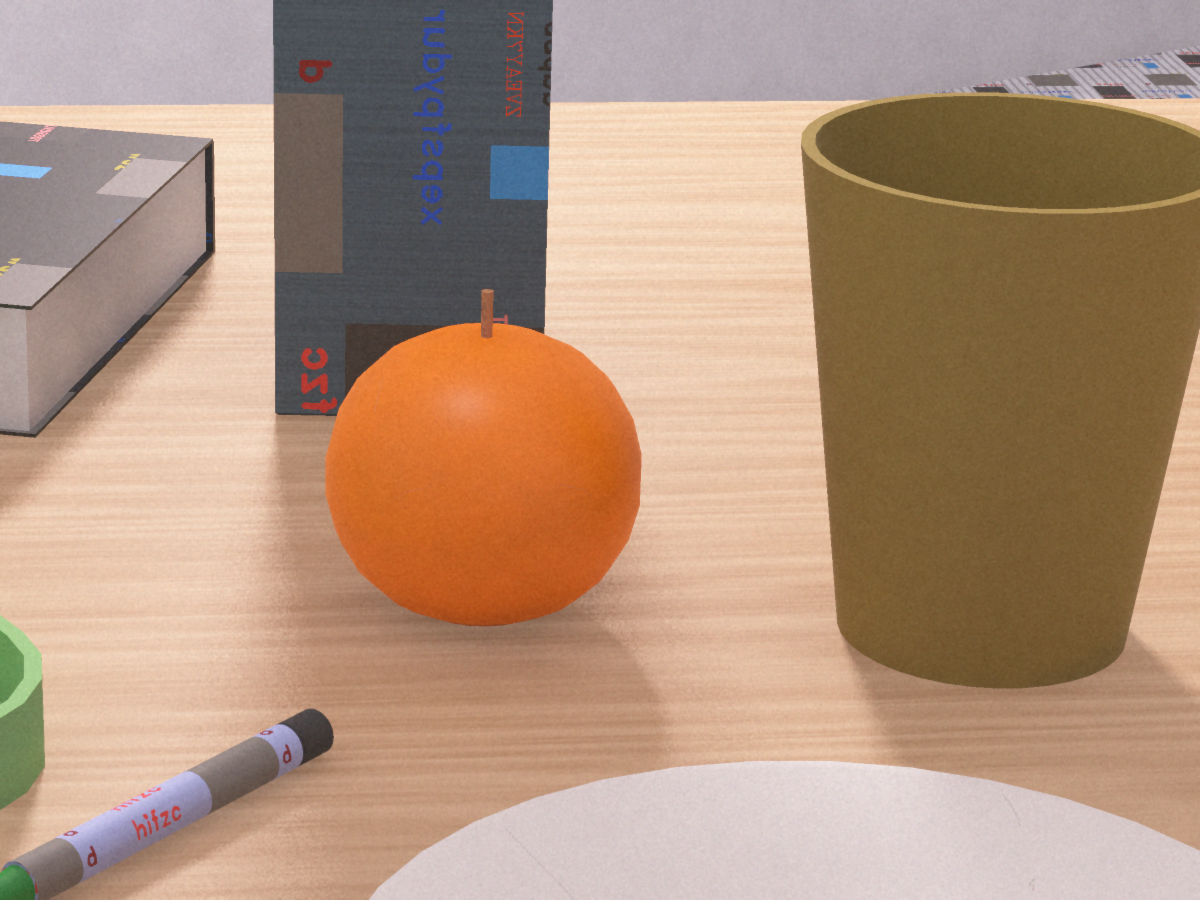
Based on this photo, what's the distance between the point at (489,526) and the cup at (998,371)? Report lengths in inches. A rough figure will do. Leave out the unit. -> 4
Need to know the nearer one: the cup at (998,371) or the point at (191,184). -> cup at (998,371)
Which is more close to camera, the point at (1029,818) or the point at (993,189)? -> point at (1029,818)
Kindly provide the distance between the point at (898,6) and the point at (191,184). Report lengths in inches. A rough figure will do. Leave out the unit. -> 136
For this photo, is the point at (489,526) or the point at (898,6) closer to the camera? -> point at (489,526)
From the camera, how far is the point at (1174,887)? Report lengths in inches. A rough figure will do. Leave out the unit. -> 23
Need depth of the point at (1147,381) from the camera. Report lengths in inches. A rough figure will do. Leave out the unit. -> 27
